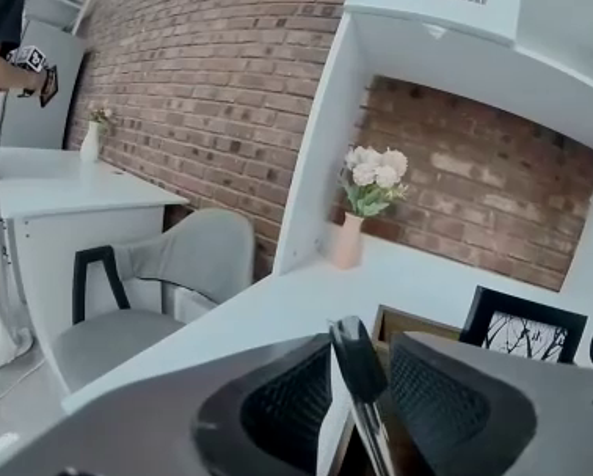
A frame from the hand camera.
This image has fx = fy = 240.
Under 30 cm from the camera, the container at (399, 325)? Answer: yes
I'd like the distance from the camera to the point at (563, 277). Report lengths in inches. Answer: 16.6 in
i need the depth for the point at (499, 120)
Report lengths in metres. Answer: 0.445 m
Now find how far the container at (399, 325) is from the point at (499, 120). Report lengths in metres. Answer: 0.666 m
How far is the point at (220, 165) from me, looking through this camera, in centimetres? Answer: 85.5 cm
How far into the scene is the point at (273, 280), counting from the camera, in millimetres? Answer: 438 mm
